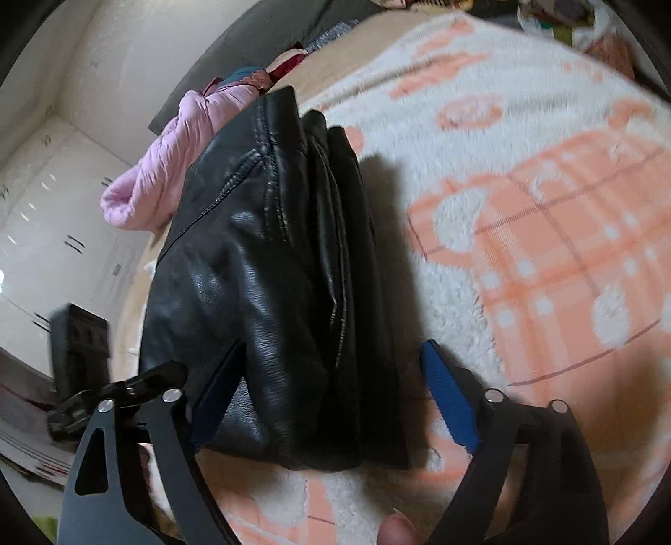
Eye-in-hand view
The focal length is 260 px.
When the pink quilted coat near (176, 167) and the blanket near (545, 234) are compared by camera distance, the farther is the pink quilted coat.
When the spot at pixel (344, 96) and the spot at pixel (524, 204) are compared by camera distance, the farther is the spot at pixel (344, 96).
When the spot at pixel (140, 213) and the spot at pixel (347, 181) are compared by camera distance, the farther is the spot at pixel (140, 213).
When the spot at pixel (502, 373) and the spot at pixel (229, 427) are compared by camera distance, the farther is the spot at pixel (229, 427).
